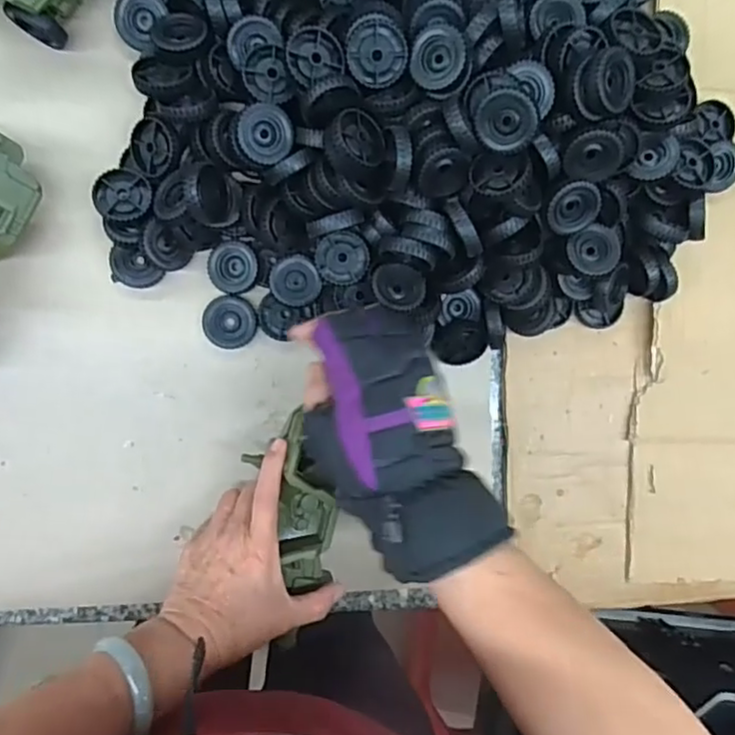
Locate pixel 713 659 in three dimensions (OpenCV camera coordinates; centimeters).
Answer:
(40.2, 33.9, 72.1)

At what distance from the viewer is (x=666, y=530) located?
0.580 metres

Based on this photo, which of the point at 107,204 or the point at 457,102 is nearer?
the point at 457,102

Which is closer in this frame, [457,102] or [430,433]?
[430,433]

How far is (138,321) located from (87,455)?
12.1 centimetres

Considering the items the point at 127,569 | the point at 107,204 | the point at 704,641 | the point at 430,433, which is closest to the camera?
the point at 430,433

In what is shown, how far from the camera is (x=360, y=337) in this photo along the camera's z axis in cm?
40.0

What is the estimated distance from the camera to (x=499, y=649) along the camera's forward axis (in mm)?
344

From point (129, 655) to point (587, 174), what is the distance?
46.6 centimetres

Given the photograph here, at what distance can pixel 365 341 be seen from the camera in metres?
0.397

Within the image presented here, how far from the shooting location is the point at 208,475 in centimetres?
52.9

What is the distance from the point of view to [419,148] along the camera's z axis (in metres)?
0.460

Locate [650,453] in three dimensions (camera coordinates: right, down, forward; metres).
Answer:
(0.262, 0.080, 0.574)

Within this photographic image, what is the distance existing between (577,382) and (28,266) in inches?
19.01

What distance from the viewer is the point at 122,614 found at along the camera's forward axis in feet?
1.730

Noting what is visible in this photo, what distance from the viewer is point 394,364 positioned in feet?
1.314

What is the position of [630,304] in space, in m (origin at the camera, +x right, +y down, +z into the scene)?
(0.241, -0.058, 0.570)

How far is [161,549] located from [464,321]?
0.325 metres

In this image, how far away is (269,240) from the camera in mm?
499

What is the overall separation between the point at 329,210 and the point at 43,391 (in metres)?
0.280

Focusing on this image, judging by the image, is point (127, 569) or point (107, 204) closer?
point (107, 204)

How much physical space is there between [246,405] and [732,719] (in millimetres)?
547

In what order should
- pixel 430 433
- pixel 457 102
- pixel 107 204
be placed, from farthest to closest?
pixel 107 204 → pixel 457 102 → pixel 430 433
